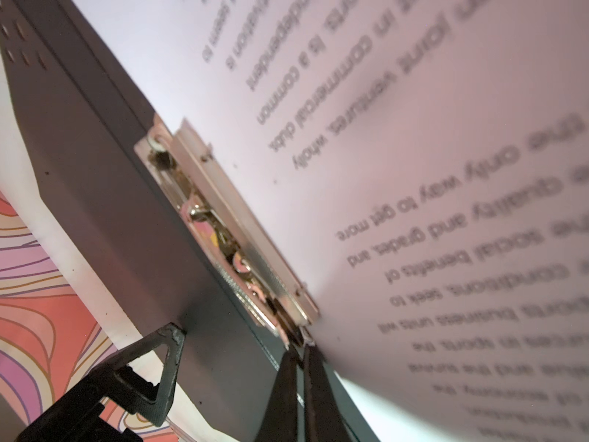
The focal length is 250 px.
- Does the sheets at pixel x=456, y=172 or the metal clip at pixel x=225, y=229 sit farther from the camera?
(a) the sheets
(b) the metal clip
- b
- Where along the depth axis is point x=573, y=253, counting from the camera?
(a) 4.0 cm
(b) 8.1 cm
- a
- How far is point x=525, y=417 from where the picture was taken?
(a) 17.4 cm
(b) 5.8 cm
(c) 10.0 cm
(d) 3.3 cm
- b
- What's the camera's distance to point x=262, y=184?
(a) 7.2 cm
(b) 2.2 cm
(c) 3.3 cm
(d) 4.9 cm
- a
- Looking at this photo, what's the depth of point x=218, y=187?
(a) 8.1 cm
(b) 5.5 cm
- a
